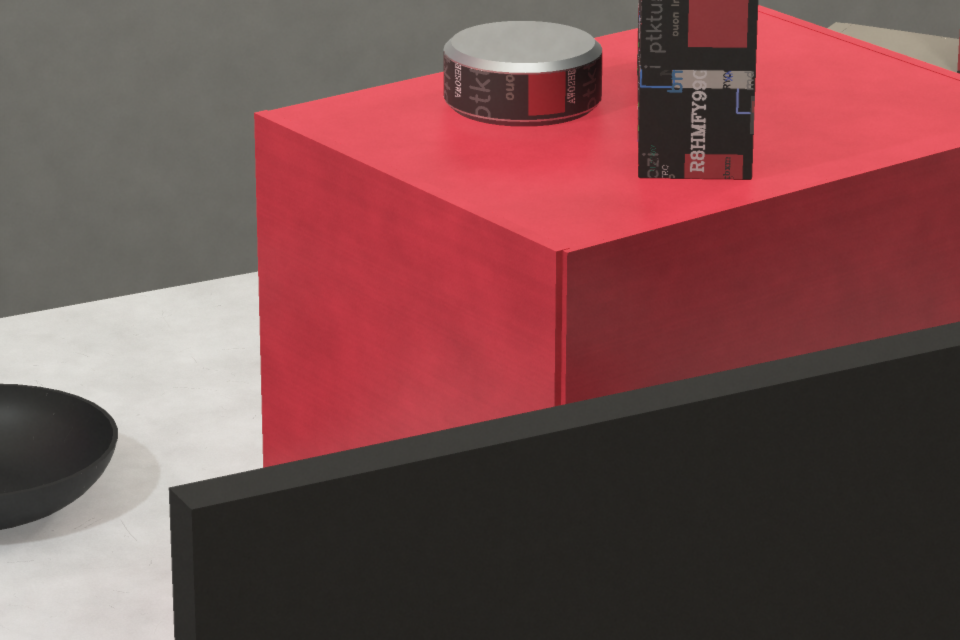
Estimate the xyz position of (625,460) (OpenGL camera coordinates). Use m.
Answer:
(0.053, -0.051, -1.179)

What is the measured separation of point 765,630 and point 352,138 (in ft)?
1.749

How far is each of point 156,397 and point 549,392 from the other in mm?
518

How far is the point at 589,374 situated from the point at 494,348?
0.055 m

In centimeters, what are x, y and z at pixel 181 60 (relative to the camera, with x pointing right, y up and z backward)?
(-40.8, 35.5, -444.3)

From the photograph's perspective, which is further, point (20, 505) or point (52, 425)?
point (52, 425)

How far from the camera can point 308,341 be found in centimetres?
173.9

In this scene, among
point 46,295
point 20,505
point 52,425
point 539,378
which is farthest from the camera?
point 46,295

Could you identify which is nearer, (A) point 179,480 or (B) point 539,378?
(B) point 539,378

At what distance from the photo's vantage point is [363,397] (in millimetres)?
1707

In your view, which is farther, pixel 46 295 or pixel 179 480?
pixel 46 295

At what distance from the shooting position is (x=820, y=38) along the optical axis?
1861 mm

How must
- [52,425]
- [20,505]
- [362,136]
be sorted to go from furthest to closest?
[52,425], [20,505], [362,136]

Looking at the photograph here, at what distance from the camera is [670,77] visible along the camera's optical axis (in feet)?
5.299

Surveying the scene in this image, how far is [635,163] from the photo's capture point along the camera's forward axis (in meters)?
1.658

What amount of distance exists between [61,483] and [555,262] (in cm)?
40.2

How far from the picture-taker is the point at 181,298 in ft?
7.172

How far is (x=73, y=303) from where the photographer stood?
14.836 ft

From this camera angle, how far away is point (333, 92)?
14.859ft

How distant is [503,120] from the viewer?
170.8 cm

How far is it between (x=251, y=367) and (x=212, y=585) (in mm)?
965

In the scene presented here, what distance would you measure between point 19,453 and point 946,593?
0.797m

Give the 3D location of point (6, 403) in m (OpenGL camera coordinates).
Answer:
(-0.283, -0.050, -1.941)
